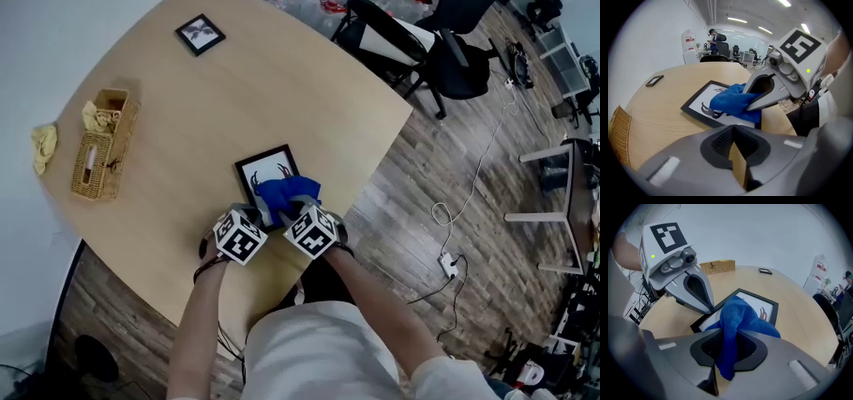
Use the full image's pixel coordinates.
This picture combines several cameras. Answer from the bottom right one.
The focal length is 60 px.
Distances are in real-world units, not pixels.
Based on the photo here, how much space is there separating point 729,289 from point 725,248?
73.3cm

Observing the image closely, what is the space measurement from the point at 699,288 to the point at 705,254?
0.880 m

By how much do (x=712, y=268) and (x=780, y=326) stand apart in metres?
0.536

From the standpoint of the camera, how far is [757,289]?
23.9 centimetres

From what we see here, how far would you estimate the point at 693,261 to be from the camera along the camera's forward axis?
0.307ft

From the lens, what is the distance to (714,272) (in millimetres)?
459

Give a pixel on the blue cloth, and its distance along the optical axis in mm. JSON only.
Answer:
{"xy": [742, 314], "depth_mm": 105}

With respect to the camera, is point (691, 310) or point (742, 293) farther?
point (742, 293)

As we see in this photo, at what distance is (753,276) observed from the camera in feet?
1.202

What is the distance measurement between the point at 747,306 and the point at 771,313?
3.03 inches

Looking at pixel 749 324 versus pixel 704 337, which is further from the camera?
pixel 749 324

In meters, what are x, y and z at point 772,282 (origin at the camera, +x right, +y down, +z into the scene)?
(0.248, -0.103, 0.290)

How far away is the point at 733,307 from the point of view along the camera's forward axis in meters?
0.107

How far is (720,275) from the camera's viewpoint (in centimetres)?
40.6

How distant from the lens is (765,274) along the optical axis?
0.414m

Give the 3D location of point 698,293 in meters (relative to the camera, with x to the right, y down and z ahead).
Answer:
(-0.079, -0.016, 0.129)

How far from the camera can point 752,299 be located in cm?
17.9

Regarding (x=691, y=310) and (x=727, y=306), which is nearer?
(x=727, y=306)
